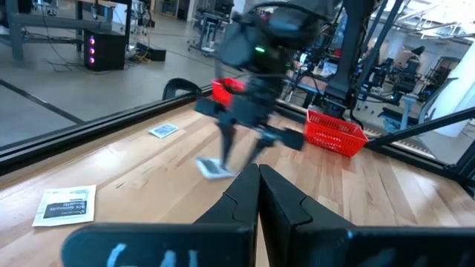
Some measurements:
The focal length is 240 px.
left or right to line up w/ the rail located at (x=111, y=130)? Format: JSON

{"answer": "left"}

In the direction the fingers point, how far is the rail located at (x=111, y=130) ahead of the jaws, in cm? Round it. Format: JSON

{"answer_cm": 30}

